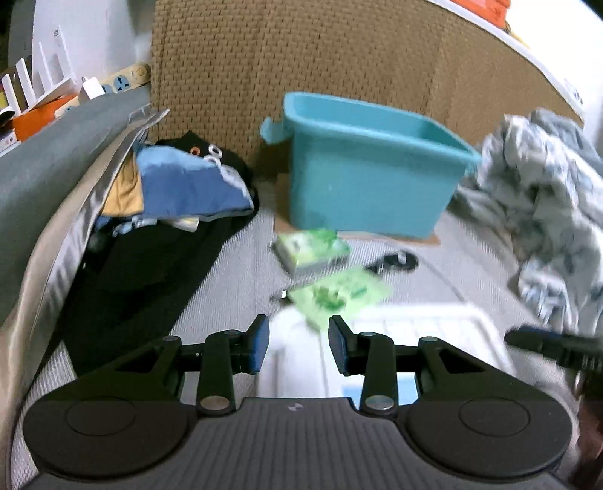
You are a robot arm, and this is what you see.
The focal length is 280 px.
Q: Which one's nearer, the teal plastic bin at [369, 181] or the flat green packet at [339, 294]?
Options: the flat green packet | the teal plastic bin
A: the flat green packet
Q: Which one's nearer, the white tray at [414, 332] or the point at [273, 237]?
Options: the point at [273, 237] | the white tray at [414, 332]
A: the white tray at [414, 332]
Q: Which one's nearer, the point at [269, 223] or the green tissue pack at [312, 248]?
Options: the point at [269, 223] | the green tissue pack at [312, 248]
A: the green tissue pack at [312, 248]
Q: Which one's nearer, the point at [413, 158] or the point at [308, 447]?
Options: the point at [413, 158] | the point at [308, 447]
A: the point at [308, 447]
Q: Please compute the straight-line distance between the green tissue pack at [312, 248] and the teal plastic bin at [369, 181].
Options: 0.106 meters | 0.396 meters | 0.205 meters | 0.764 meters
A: 0.106 meters
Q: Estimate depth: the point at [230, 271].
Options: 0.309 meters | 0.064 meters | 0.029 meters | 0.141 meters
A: 0.309 meters
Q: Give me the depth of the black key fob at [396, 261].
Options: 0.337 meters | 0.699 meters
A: 0.337 meters
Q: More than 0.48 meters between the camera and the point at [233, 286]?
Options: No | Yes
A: No
